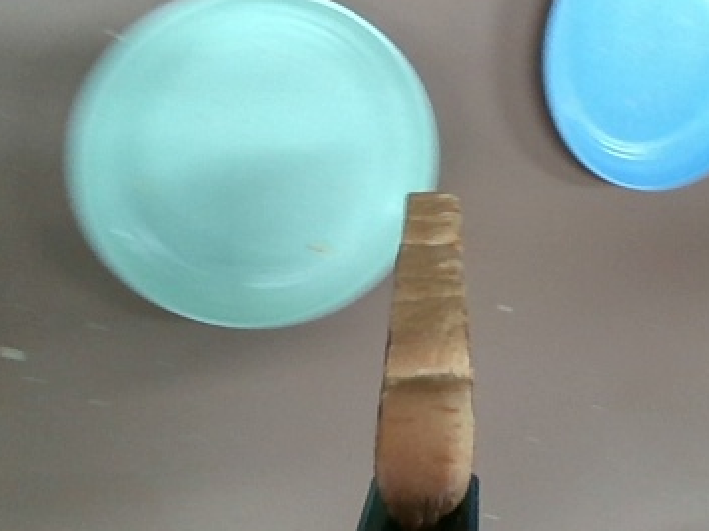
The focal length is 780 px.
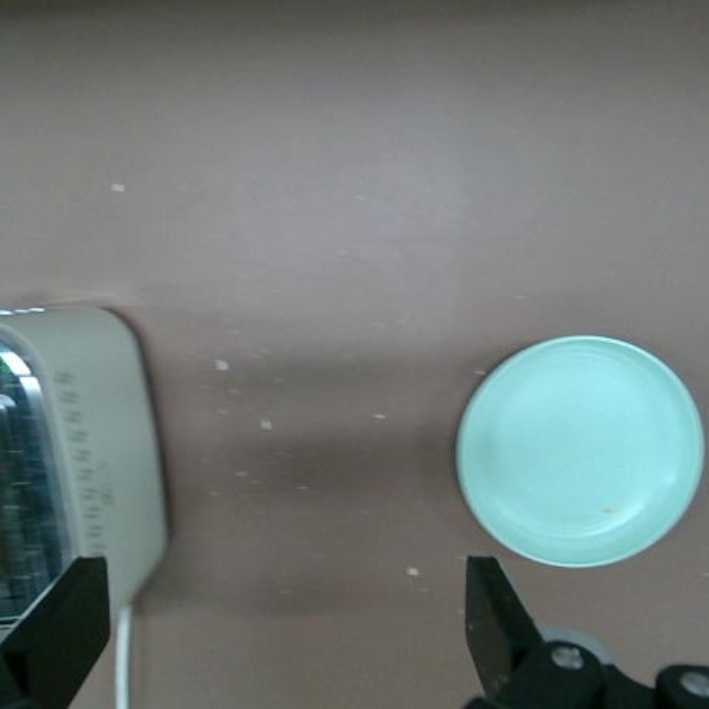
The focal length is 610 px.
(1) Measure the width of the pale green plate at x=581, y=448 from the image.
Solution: 20.3 centimetres.
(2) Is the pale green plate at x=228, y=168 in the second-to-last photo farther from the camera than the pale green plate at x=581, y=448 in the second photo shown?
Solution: No.
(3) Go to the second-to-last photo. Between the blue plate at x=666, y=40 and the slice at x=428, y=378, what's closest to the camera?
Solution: The slice.
